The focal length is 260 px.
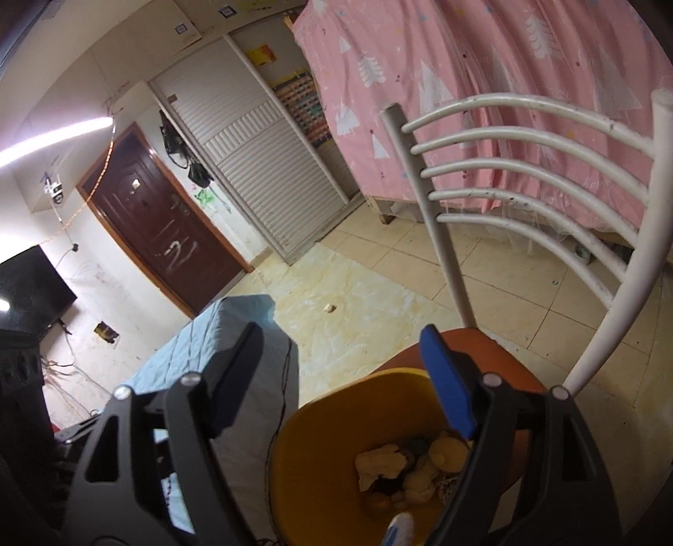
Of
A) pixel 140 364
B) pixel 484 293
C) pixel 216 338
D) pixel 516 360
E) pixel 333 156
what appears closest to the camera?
pixel 216 338

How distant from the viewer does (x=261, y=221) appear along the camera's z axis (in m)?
1.95

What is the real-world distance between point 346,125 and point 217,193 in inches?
60.08

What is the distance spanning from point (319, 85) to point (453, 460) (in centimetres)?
174.4

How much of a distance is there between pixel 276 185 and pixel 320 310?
3.460ft

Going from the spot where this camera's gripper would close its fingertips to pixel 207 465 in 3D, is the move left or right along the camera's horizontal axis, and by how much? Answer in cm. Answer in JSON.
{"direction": "left", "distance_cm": 3.2}

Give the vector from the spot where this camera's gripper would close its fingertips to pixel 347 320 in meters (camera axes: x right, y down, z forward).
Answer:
(0.033, 0.249, 1.182)

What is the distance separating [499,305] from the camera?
2.878ft

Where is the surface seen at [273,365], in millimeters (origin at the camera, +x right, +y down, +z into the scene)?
(-100, 150, 356)

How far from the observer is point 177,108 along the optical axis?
54.30 inches

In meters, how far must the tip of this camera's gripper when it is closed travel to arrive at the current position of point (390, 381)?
0.17

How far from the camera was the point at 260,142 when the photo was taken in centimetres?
176.5

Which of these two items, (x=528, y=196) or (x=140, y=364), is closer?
(x=528, y=196)

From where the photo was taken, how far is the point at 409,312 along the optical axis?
1.14 metres

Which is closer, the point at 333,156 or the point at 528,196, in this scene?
the point at 528,196

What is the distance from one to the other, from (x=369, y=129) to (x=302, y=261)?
3.930ft

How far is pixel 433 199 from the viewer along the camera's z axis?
13.54 inches

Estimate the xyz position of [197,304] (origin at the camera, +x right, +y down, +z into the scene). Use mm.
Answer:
(-1534, 426, 2455)

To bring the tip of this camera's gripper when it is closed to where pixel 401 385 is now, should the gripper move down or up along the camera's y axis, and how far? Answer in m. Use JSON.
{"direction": "down", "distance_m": 0.098}

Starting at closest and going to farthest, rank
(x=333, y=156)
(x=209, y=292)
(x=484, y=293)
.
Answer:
(x=484, y=293) < (x=333, y=156) < (x=209, y=292)

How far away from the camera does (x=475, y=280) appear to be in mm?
1035

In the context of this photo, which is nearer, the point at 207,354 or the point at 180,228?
the point at 207,354

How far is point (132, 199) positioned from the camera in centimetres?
187.2

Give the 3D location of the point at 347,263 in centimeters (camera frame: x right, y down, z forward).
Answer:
(4.0, -1.0, 171.4)

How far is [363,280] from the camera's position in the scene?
1491mm

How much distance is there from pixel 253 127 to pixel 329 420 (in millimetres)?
2003

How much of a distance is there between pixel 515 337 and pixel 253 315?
857 millimetres
